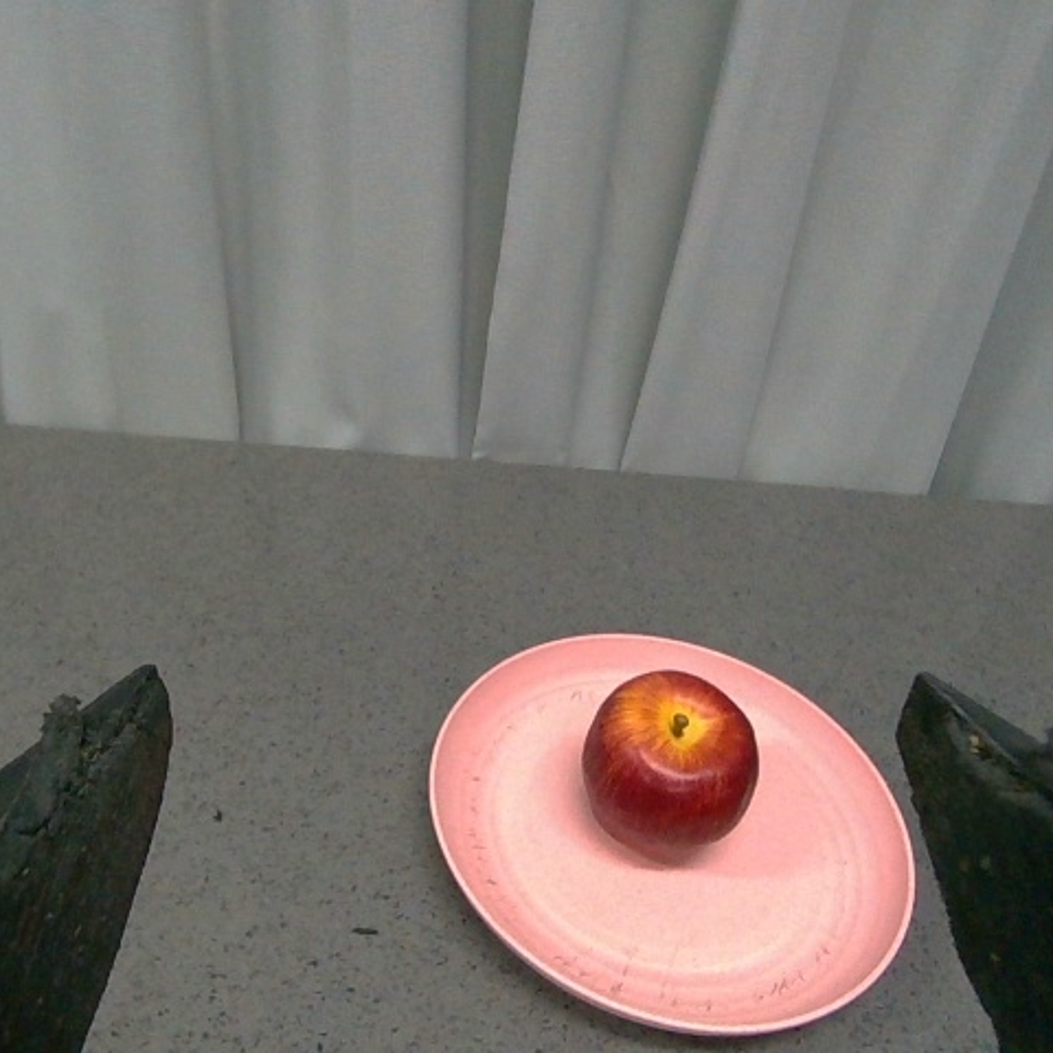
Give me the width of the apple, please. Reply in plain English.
Close to 8.2 cm.
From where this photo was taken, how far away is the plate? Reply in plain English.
38.5 cm, roughly.
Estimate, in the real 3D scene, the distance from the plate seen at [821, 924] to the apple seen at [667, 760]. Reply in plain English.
Approximately 10.3 cm.
